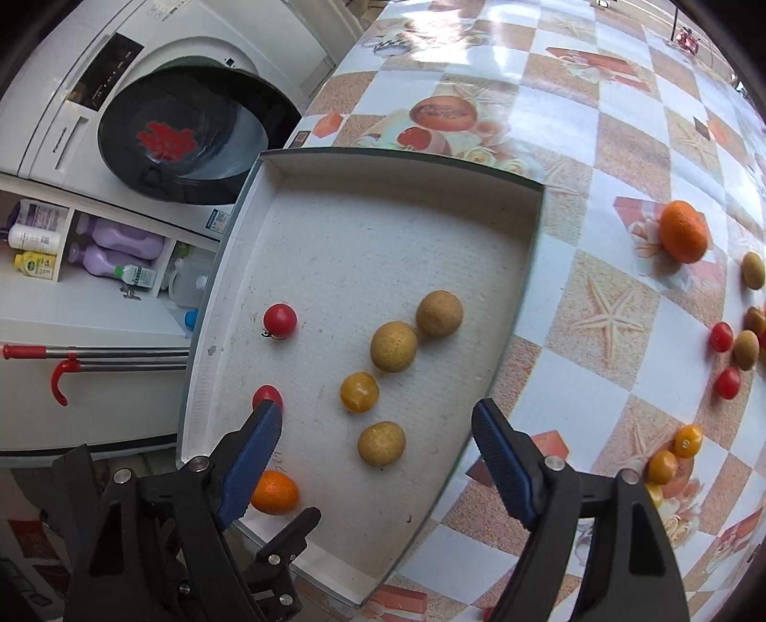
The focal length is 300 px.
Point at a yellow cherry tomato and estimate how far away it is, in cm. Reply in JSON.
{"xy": [360, 392], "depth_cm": 16.2}
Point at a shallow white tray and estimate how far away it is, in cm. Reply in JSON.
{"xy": [347, 236], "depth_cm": 19.4}
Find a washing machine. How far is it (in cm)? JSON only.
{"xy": [163, 126], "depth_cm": 33.6}
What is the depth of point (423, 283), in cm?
17.2
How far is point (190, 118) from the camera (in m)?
0.347
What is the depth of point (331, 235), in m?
0.199
